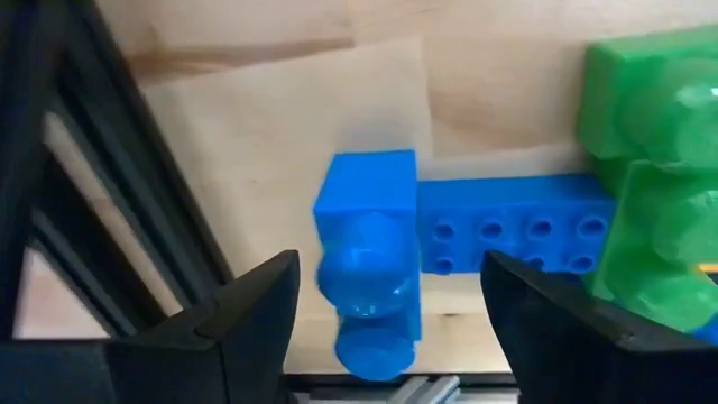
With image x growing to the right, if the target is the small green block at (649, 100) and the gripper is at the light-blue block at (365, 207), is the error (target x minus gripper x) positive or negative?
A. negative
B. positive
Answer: B. positive
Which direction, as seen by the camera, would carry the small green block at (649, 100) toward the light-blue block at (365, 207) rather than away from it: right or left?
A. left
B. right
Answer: A. left
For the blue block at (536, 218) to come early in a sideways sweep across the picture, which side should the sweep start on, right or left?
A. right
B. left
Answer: A. right
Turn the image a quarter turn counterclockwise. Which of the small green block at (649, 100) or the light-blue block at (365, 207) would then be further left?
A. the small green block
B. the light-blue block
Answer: A. the small green block
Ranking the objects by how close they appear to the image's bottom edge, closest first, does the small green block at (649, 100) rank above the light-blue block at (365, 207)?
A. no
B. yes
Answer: A. no
